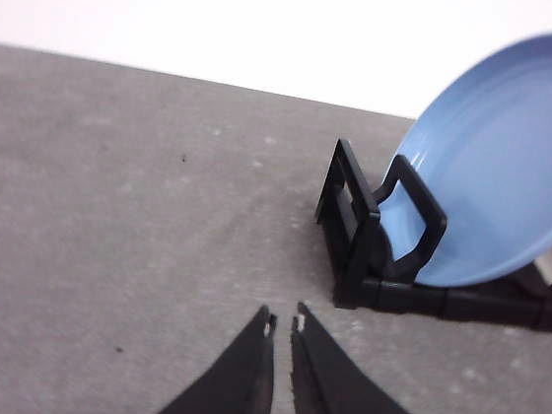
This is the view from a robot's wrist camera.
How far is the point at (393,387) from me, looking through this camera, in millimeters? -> 262 mm
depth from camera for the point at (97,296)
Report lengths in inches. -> 10.9 in
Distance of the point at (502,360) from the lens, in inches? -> 11.8 in
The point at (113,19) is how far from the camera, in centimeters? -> 65.6 cm
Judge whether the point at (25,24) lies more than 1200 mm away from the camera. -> no
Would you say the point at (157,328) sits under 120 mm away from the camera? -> no
